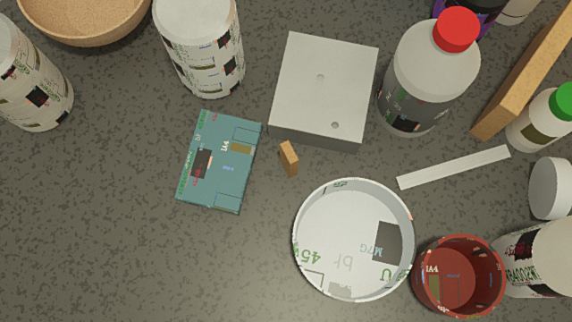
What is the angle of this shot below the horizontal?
75°
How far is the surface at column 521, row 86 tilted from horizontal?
0°
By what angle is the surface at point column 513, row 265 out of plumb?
0°
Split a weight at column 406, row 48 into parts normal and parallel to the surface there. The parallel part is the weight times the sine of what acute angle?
59°
